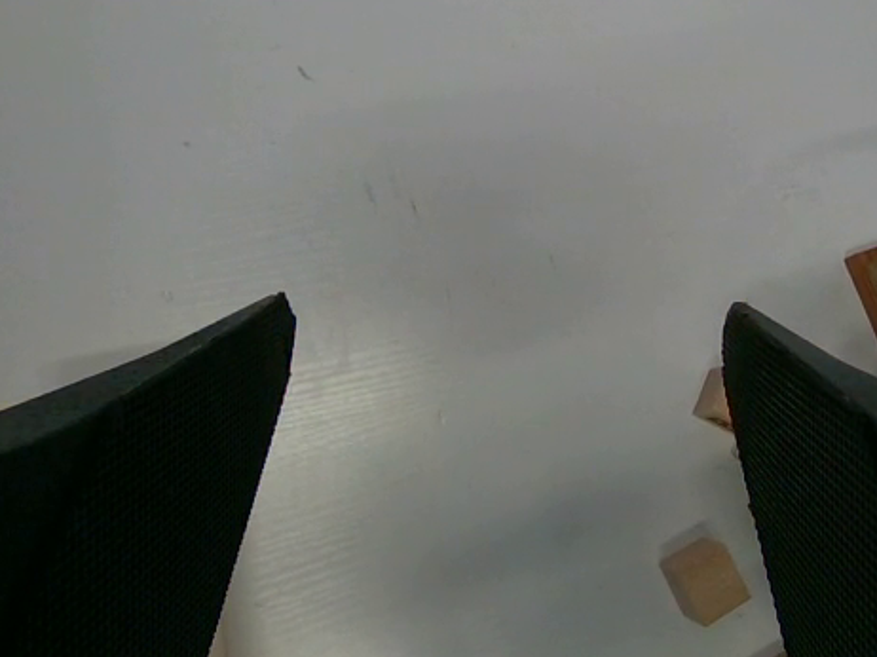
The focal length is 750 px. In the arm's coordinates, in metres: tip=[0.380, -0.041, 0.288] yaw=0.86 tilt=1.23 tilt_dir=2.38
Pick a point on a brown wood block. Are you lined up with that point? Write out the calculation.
Brown wood block: at (701, 574)
Going straight down, the gripper lands at: (450, 422)
Error right in the image ≈ 0.131 m
Error up in the image ≈ -0.074 m
Image right, in the arm's axes = (cos(yaw), sin(yaw)) = (cos(0.86), sin(0.86)) = (0.652, 0.758)
Image up, in the arm's axes = (-sin(yaw), cos(yaw)) = (-0.758, 0.652)
Move = error right * image right + error up * image up = 0.131 * (0.652, 0.758) + (-0.074) * (-0.758, 0.652) = (0.142, 0.051) m
New position = tip + move = (0.380, -0.041) + (0.142, 0.051) = (0.522, 0.010) m
Distance to move = sqrt(0.142^2 + 0.051^2) = 0.151 m
Lined up (within 0.02 m)? 0.151 >= 0.02, so no
